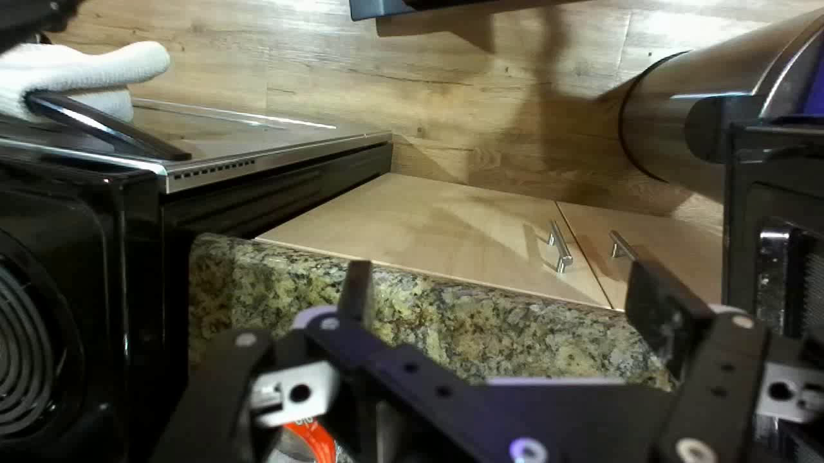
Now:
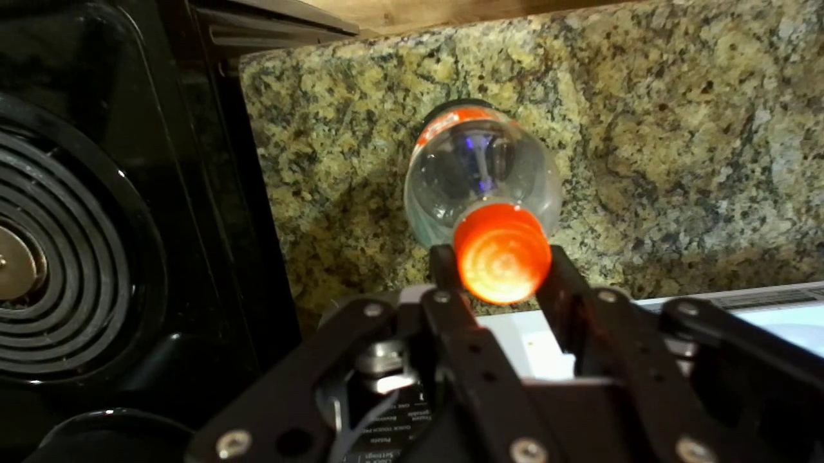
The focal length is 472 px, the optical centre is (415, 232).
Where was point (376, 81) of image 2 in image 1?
[288, 290]
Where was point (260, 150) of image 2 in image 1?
[190, 308]
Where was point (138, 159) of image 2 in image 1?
[84, 308]
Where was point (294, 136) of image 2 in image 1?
[218, 307]
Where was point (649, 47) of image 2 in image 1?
[503, 335]
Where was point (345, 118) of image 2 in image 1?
[259, 307]
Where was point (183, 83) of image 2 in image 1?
[129, 270]
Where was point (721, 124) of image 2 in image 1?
hidden
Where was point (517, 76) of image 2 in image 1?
[395, 321]
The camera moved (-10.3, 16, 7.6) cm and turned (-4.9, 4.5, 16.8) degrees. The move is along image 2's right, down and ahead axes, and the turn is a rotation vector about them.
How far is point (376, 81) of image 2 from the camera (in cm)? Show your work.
Match in image 1: (288, 290)
Lens distortion: small
Corrected for the turn = (288, 290) rotated by (4.9, -4.5, -16.8) degrees = (266, 291)
Parallax in y = 291 - 81 = 210 px
Pixels from centre = 291 - 232 = 59 px
Depth = (focal length · move down - pixels from centre · move ahead) / parallax = (472 · 16 - 59 · 7.6) / 210 = (7552 - 448.4) / 210 = 7103.6 / 210 = 33.8 cm
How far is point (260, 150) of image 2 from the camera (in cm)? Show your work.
Match in image 1: (190, 308)
Lens distortion: small
Corrected for the turn = (190, 308) rotated by (4.9, -4.5, -16.8) degrees = (174, 338)
Parallax in y = 338 - 150 = 188 px
Pixels from centre = 338 - 232 = 106 px
Depth = (focal length · move down - pixels from centre · move ahead) / parallax = (472 · 16 - 106 · 7.6) / 188 = (7552 - 805.6) / 188 = 6746.4 / 188 = 35.9 cm
